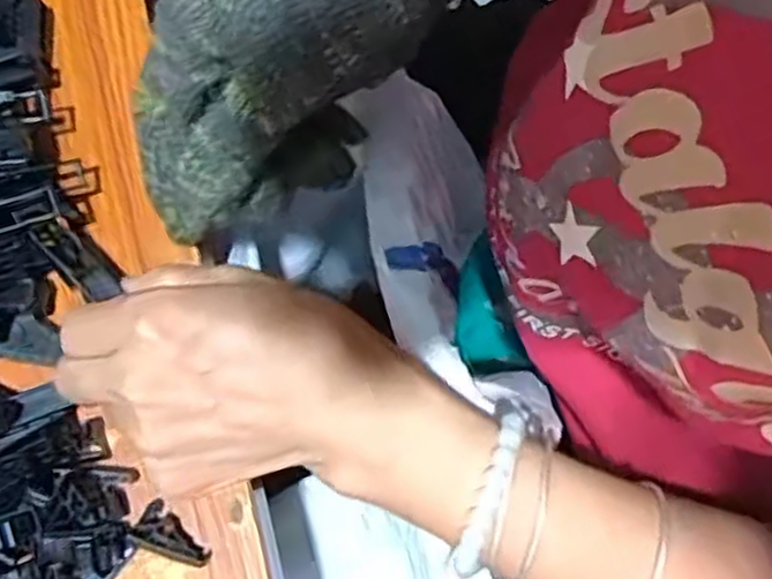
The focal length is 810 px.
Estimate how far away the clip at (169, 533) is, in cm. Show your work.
Edges: (143, 511), (203, 566)
Real size: about 3.0 cm
Size in the image = sqrt((203 - 143)^2 + (566 - 511)^2) = 81 px
Distance from the camera = focal length * real size / size in the image = 810 * 3.0 / 81 = 30.0 cm
